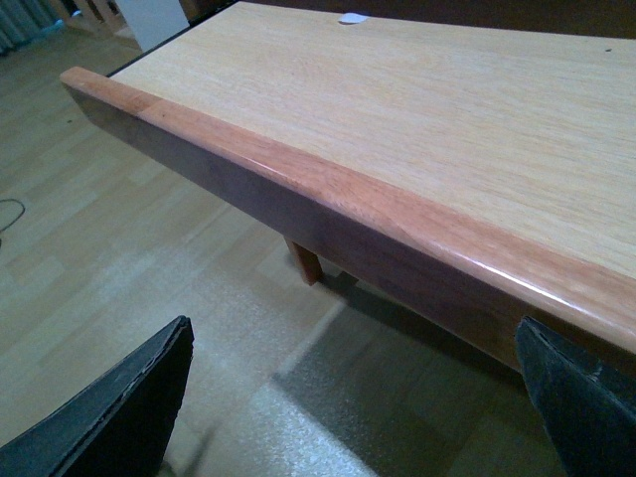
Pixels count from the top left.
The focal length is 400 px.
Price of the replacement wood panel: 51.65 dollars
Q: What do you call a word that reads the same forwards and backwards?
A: It is called a palindrome.
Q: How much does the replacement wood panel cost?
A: 51.65 dollars
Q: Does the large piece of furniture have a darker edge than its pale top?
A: Yes, its edge is a darker reddish brown.
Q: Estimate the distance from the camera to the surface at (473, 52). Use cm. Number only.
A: 23.9
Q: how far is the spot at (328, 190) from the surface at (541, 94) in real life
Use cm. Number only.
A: 12.6
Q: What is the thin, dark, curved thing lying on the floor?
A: It looks like a cable or cord.
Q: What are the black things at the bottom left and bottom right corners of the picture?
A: They appear to be the fingers of the gripper holding the camera.
